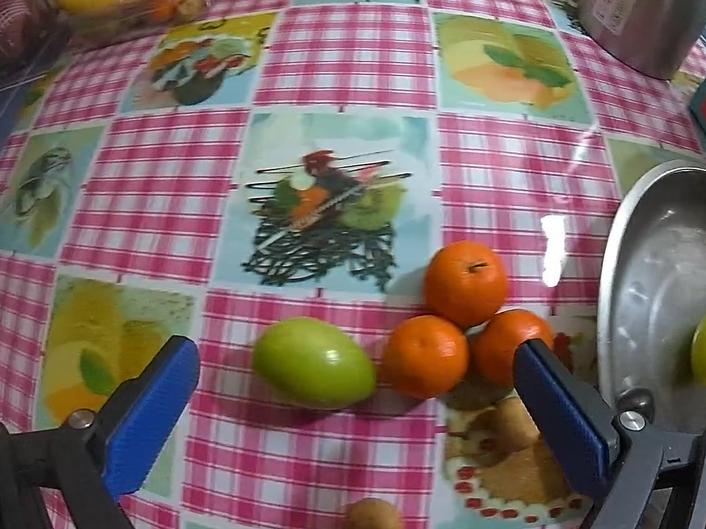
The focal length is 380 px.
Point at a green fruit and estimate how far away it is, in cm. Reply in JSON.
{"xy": [314, 370], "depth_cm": 14.4}
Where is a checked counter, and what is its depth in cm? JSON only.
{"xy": [346, 90], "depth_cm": 24.5}
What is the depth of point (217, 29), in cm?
29.1
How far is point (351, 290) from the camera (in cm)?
19.0
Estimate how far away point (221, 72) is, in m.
0.260
